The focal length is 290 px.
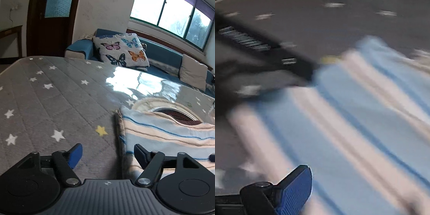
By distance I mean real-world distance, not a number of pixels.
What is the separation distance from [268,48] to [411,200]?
0.15m

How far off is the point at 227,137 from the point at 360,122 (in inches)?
5.01

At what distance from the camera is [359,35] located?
1.282ft

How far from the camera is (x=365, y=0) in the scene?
1.613ft

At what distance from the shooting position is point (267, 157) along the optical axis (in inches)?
9.16

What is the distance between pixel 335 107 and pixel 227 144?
0.11 meters

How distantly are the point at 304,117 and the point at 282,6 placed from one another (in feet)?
1.01

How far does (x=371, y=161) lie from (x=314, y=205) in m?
0.06

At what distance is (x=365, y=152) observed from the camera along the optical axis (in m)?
0.23

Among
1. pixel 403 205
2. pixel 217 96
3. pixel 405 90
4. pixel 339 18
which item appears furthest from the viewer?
pixel 339 18

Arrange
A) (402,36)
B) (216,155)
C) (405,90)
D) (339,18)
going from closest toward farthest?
(216,155), (405,90), (402,36), (339,18)

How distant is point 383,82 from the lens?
28.9 cm

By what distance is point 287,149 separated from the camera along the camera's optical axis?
23.9 cm

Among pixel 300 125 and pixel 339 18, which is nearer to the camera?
pixel 300 125

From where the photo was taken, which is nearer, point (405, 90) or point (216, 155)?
point (216, 155)

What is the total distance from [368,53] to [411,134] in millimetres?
111

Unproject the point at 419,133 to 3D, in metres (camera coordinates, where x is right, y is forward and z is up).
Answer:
(0.084, 0.240, -0.023)

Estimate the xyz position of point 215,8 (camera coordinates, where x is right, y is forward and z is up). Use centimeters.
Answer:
(-22.7, 53.6, 19.9)

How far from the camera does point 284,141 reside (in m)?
0.24

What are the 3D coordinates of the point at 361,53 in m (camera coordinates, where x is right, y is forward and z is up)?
(0.042, 0.307, 0.059)

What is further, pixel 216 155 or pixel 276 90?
pixel 276 90

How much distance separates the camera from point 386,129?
248 millimetres

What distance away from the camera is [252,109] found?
0.28 metres
